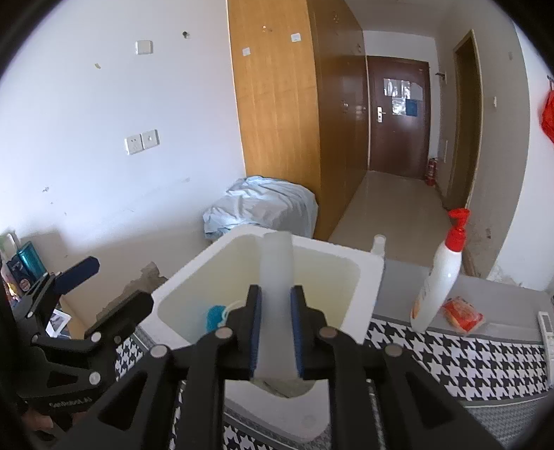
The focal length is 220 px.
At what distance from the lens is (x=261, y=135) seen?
1388 millimetres

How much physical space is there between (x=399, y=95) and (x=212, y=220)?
335.2 centimetres

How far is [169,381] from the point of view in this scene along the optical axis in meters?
0.050

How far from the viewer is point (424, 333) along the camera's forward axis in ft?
0.827

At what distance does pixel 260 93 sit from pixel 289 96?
212mm

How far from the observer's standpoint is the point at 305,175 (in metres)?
1.380

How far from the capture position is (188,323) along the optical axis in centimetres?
18.8

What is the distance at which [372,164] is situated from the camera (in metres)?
3.367

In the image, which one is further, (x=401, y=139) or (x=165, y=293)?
(x=401, y=139)

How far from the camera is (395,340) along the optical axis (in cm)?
25.7

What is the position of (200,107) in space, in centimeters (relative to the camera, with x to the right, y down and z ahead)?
(-45.1, -70.7, 110.1)

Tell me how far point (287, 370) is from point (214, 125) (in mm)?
1401

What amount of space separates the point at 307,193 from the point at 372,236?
0.840 metres

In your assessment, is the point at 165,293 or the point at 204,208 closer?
the point at 165,293

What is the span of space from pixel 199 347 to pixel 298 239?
0.579 feet

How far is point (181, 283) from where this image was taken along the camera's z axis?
184 millimetres

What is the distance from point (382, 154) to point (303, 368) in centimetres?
380.7

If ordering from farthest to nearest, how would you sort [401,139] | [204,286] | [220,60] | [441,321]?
[401,139] > [220,60] > [441,321] > [204,286]

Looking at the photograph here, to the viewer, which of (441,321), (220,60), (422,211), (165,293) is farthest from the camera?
(422,211)

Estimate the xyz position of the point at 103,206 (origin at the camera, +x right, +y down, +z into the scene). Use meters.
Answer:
(-0.785, -0.096, 0.748)

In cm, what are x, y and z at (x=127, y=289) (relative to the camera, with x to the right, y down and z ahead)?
(-78.7, 32.6, 90.2)

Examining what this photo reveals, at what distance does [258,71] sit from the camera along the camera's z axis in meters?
1.146

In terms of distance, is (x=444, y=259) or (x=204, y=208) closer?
(x=444, y=259)
